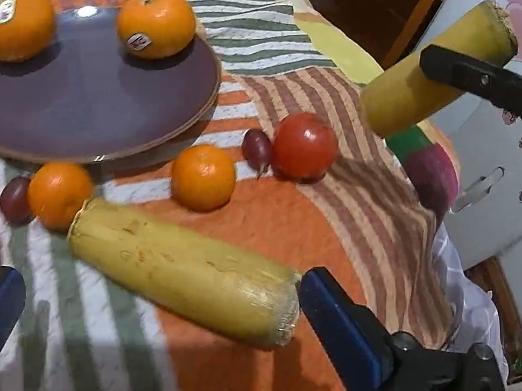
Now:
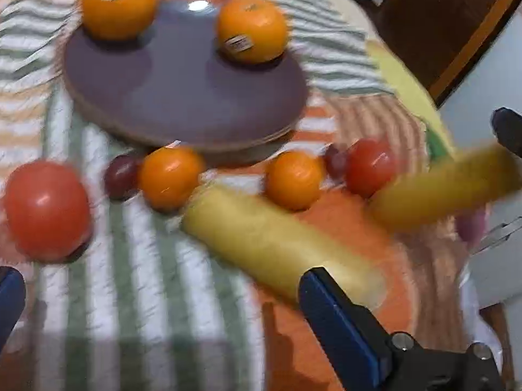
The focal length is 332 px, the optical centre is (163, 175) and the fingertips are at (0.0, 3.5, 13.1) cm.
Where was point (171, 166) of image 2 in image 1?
[52, 184]
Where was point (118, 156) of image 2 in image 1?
[10, 181]
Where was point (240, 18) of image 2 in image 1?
[137, 14]
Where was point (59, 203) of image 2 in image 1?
out of view
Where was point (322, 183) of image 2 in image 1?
[239, 175]
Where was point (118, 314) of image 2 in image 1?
[21, 341]
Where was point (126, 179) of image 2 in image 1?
[19, 203]
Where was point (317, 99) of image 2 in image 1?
[236, 83]
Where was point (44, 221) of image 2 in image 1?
out of view
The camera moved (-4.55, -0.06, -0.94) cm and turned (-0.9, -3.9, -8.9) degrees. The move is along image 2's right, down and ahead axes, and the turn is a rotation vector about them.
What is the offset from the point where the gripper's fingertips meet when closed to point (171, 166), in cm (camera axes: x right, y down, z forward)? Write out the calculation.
Match in image 1: (52, 184)
Lens distortion: small
Corrected for the turn = (52, 184) rotated by (0.9, 3.9, 8.9) degrees = (77, 163)
Shift in x = 77 - 171 = -94 px
Pixels from centre = 77 - 163 = -86 px
Depth = (focal length × move right - pixels from centre × move ahead) / shift = (332 × (-4.55) - (-86) × (-0.94)) / (-94) = (-1510.6 - 80.84) / (-94) = -1591.44 / (-94) = 16.9 cm
Right of the camera = (x - centre x) × depth / focal length = (171 - 163) × 16.9 / 332 = 0.4 cm
Down from the camera = (y - centre y) × depth / focal length = (166 - 175) × 16.9 / 332 = -0.5 cm
From the fingertips = (right, down, depth) - fingertips = (0.4, -0.5, 16.9) - (0.0, 3.5, 13.1) = (0.4, -4.0, 3.8) cm
Between the fingers? no
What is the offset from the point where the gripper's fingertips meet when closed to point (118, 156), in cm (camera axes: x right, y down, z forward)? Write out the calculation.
Match in image 1: (10, 181)
Lens distortion: too large to triangulate
Depth ≈ 18.4 cm
Right of the camera = (x - centre x) × depth / focal length = (118 - 163) × 18.4 / 332 = -2.5 cm
Down from the camera = (y - centre y) × depth / focal length = (156 - 175) × 18.4 / 332 = -1.1 cm
From the fingertips = (right, down, depth) - fingertips = (-2.5, -1.1, 18.4) - (0.0, 3.5, 13.1) = (-2.5, -4.6, 5.3) cm
Between the fingers? no
